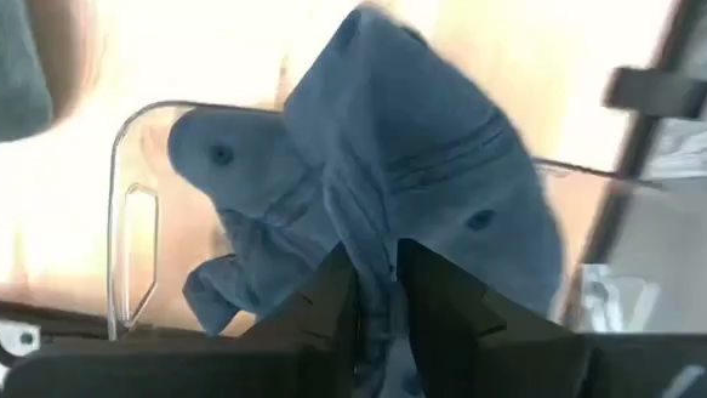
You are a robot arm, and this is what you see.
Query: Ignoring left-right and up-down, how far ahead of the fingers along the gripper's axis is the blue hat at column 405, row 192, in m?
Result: 0.018 m
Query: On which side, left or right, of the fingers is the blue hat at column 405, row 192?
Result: Right
